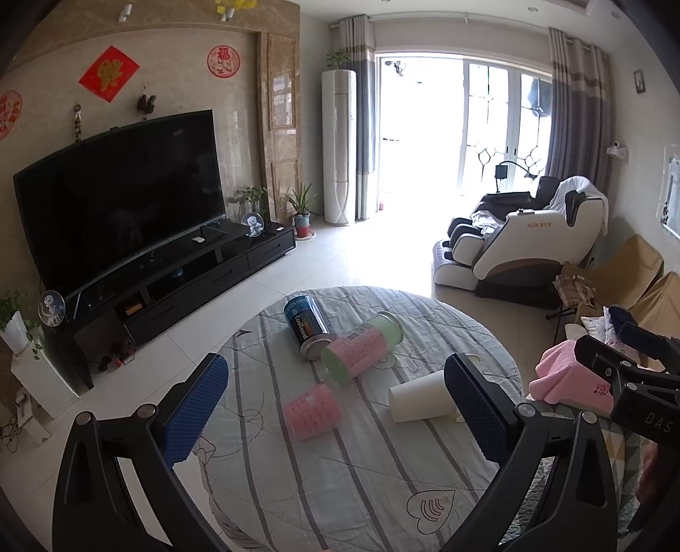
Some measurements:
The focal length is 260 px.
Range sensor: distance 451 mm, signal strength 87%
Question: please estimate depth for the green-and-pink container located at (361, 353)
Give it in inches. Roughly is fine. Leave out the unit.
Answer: 15

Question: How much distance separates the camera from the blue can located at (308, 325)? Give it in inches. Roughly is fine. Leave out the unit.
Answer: 17

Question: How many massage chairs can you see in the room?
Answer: Just one.

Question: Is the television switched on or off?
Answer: The television looks switched off, as its screen is black.

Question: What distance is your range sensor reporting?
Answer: 451 mm.

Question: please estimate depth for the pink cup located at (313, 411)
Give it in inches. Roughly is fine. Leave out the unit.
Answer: 12

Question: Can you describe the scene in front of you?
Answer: I'm looking at a living room with a round surface covered in striped grey cloth, where a few cans and cup-like containers are lying. A large television stands on a dark cabinet to the left, with red decorations on the wall above it. At the back, bright light comes through glass doors, and a white and dark massage chair sits near them.

